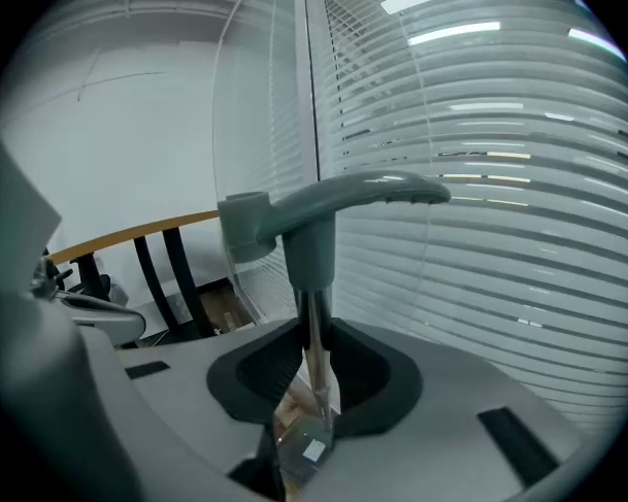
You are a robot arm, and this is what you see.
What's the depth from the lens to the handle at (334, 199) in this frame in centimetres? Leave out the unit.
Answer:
6.0
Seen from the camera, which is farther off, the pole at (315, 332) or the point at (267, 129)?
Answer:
point at (267, 129)
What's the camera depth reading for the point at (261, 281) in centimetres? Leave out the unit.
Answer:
65.2
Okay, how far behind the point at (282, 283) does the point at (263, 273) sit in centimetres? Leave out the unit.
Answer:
11.8
